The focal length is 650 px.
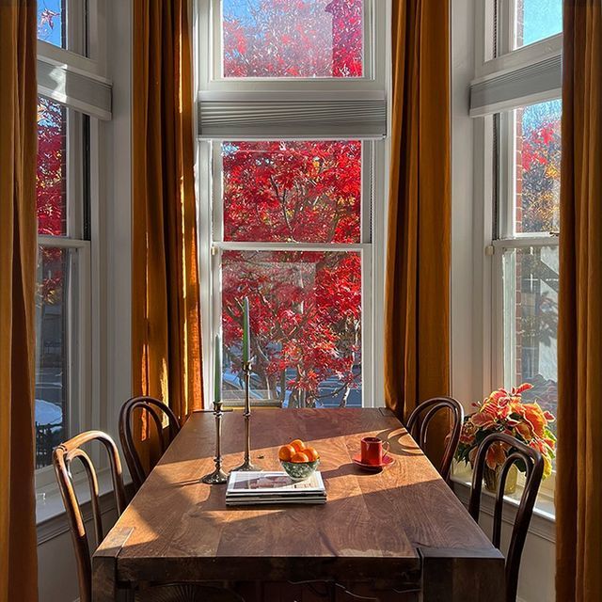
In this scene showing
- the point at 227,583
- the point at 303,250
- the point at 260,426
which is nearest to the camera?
the point at 227,583

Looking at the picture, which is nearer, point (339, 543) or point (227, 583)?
point (339, 543)

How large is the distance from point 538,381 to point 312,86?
169 centimetres

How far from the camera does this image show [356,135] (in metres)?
3.03

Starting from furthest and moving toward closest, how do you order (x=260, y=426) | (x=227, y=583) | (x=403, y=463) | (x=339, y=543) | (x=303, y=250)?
(x=303, y=250) > (x=260, y=426) > (x=403, y=463) > (x=227, y=583) > (x=339, y=543)

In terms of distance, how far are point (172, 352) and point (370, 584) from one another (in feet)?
4.17

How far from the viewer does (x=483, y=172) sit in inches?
113

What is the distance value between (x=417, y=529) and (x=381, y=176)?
1930mm

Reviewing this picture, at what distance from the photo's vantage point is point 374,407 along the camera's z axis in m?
3.07

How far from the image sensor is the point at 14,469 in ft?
6.75

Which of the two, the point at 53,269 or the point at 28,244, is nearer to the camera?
the point at 28,244

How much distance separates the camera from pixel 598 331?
1963mm

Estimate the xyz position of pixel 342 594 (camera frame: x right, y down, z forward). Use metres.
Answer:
(0.16, 1.14, 2.50)

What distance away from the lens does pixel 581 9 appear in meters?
2.03

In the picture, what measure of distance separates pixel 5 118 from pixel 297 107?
4.72 feet

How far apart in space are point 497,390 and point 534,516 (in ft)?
1.85

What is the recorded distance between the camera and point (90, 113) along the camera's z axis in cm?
276

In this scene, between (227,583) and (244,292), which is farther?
(244,292)

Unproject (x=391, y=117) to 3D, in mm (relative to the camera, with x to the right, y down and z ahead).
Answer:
(413, -837, 2941)

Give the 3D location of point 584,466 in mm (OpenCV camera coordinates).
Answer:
(883, 514, 2012)

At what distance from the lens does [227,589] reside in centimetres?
184

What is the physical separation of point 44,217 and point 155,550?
67.1 inches

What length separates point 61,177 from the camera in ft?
9.09
